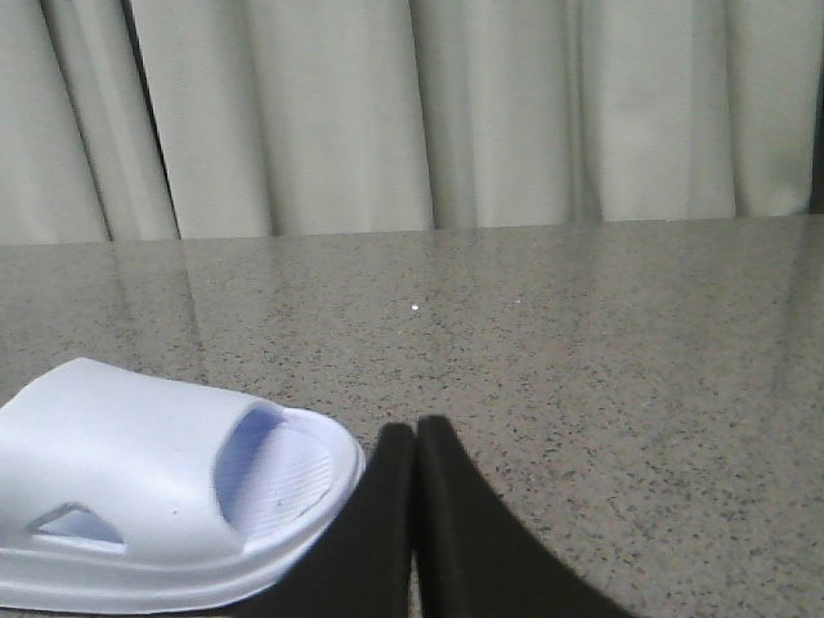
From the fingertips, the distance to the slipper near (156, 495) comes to 5.0 in.
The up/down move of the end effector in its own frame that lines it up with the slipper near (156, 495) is 2.4 in down.
